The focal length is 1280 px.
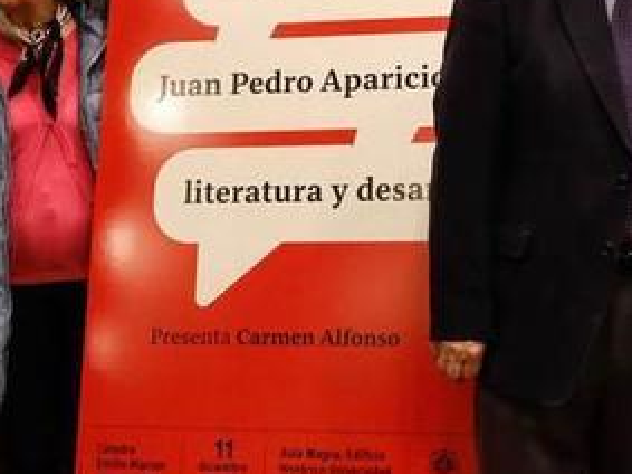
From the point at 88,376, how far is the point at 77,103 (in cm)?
54

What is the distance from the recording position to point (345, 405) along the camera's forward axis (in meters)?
2.11

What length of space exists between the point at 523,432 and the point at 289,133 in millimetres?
627

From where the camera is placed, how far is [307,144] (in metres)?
2.14

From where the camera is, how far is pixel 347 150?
213 centimetres

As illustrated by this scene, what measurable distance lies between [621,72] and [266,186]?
0.62 m

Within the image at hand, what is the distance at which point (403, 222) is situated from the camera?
6.94ft

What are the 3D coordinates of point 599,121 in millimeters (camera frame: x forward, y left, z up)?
(1816, -399, 162)

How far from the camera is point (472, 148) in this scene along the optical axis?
1845 millimetres

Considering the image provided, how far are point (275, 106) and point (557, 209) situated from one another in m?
0.55

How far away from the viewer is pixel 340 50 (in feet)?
7.03

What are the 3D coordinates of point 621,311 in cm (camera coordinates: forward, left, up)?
(189, -45, -11)

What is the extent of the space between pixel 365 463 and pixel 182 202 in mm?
538

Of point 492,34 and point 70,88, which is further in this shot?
point 70,88

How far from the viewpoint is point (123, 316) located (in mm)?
2188

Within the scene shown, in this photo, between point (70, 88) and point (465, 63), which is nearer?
point (465, 63)

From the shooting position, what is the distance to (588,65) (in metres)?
1.82

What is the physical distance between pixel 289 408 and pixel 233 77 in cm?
57

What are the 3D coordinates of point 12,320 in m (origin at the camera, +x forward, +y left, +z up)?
(2.43, 0.58, -0.16)

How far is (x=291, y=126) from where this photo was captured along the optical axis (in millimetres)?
2146
